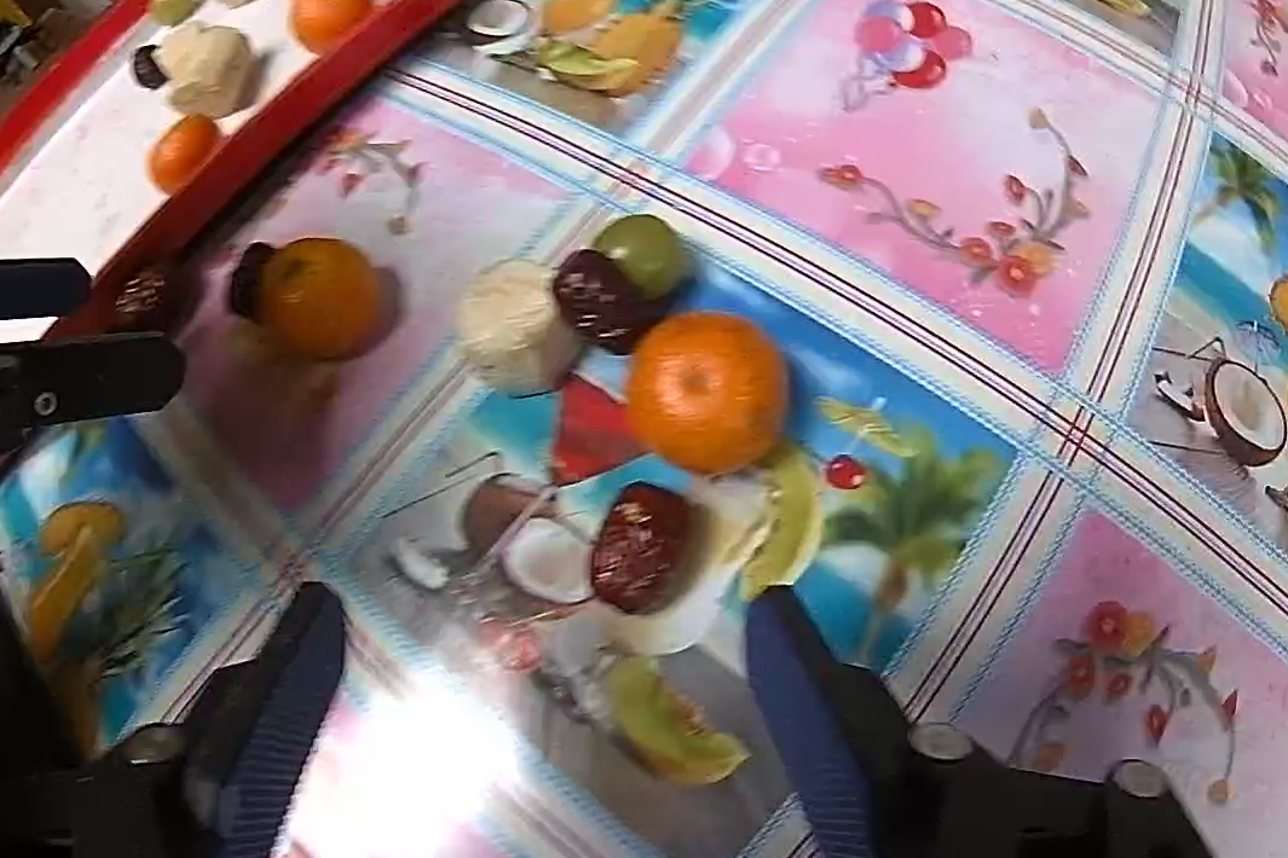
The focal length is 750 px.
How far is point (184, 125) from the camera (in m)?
0.25
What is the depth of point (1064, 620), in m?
0.14
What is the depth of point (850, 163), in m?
0.20
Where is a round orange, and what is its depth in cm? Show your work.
Position in the image: (706, 392)
Opposite edges: (706, 311), (706, 474)
Span in the image = 474 - 311 = 163 px
True span ≈ 3.6 cm
Distance = focal length * true span / span in the image = 750 * 3.6 / 163 = 16.6 cm
